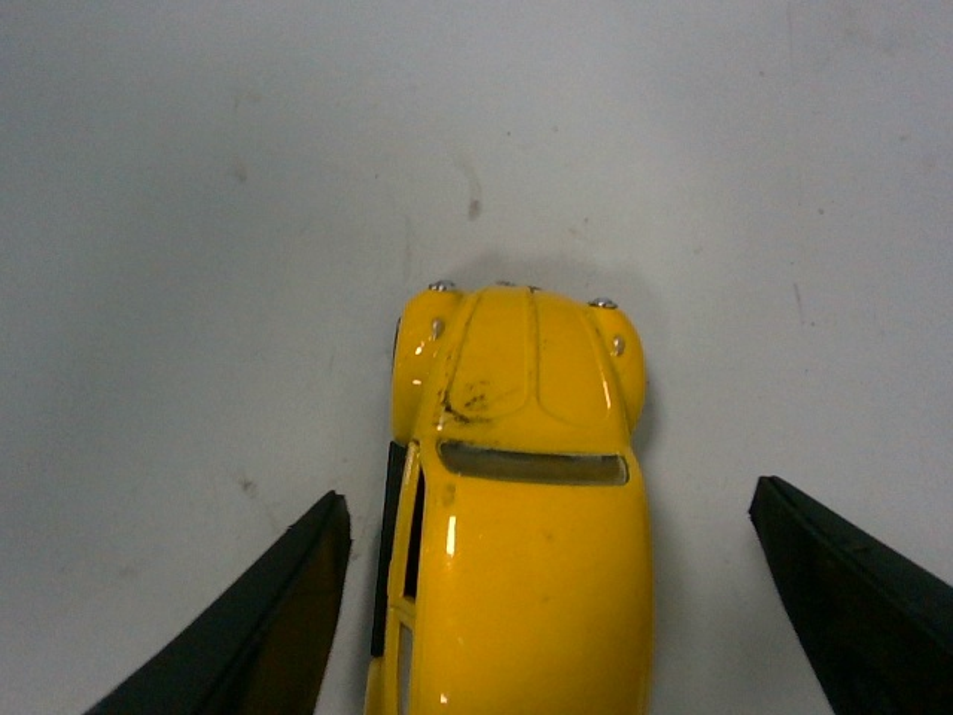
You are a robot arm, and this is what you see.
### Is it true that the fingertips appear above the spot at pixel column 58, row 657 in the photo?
Yes

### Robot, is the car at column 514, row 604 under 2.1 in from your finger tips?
Yes

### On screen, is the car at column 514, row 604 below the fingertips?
Yes

